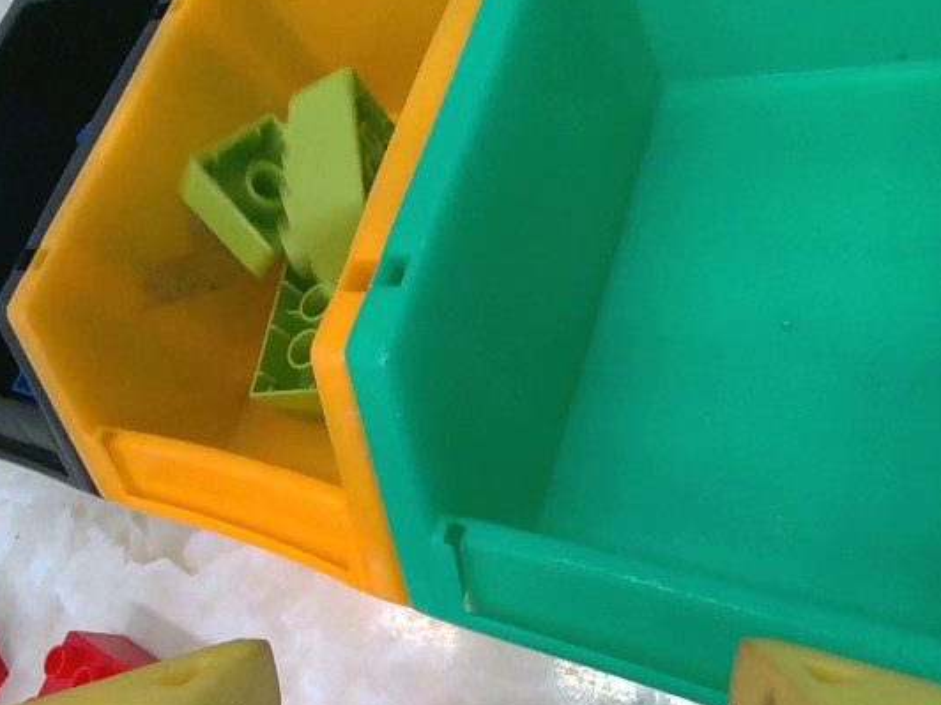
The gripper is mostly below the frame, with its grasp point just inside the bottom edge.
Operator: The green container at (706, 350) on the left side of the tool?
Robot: no
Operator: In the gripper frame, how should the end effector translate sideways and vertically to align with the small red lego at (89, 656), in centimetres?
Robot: left: 12.8, down: 8.9
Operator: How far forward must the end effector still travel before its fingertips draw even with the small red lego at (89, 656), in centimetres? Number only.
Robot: 9.1
